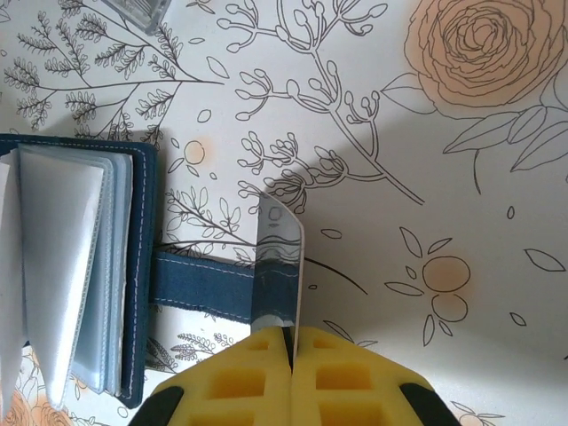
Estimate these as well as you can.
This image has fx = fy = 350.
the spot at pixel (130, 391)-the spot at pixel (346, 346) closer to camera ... The spot at pixel (346, 346)
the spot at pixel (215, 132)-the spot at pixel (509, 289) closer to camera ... The spot at pixel (509, 289)
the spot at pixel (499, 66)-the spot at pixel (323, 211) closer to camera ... The spot at pixel (499, 66)
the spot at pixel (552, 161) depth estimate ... 8.7 cm
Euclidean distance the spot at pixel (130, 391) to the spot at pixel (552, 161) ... 16.0 cm
